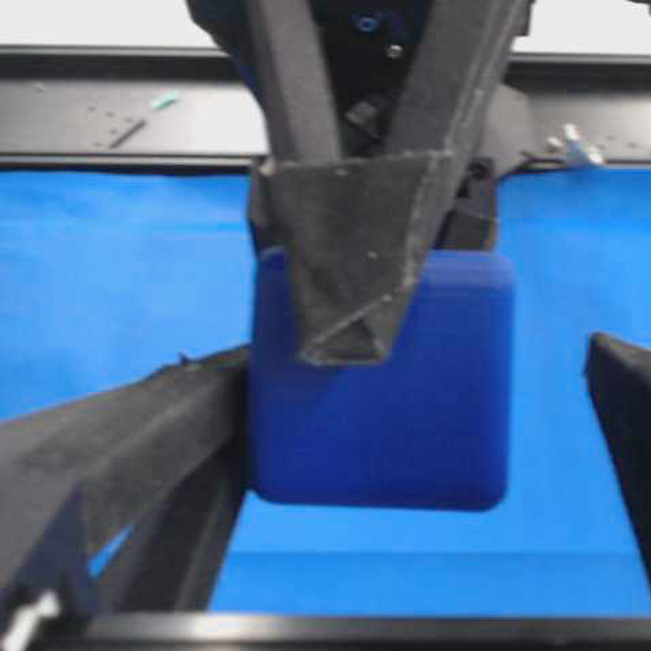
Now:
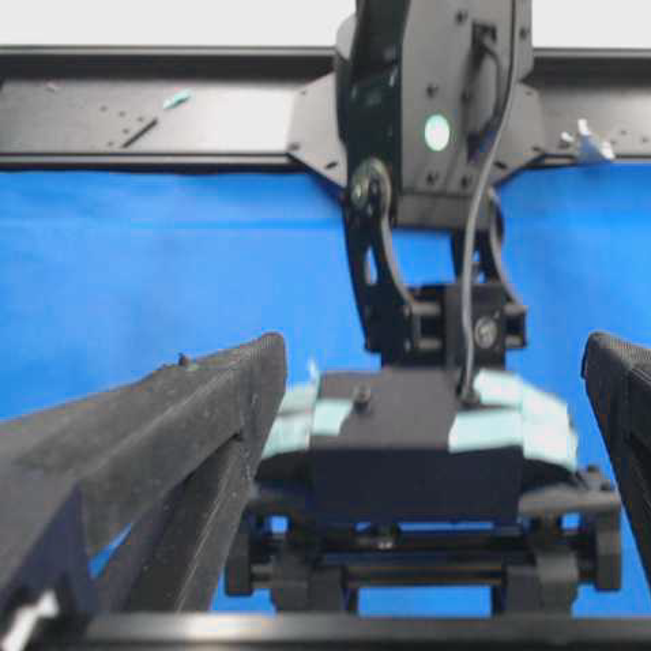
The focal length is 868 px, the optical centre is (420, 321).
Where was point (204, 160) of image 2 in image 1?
[193, 161]
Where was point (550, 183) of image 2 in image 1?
[539, 187]
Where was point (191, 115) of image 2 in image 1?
[180, 116]
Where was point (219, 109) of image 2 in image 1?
[209, 111]
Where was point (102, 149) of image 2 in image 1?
[91, 149]
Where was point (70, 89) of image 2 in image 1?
[58, 89]
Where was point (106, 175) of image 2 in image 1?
[95, 175]
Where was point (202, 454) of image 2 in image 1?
on the gripper
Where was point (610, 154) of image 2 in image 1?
[598, 159]
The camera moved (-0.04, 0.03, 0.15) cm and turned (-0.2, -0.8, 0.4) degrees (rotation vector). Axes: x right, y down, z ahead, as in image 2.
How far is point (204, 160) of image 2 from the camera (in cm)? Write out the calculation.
Same point in image 1: (193, 161)
Lens distortion: small
Corrected for the turn = (193, 161) rotated by (0.2, 0.8, -0.4) degrees = (205, 160)
Disparity in x = 205 − 204 = 1 px, too small to triangulate
Depth by eye ≈ 64.8 cm
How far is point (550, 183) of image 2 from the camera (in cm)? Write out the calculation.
Same point in image 1: (539, 187)
Lens distortion: small
Corrected for the turn = (539, 187) rotated by (0.2, 0.8, -0.4) degrees = (550, 183)
Disparity in x = 550 − 550 = 0 px, too small to triangulate
Depth by eye ≈ 63.6 cm
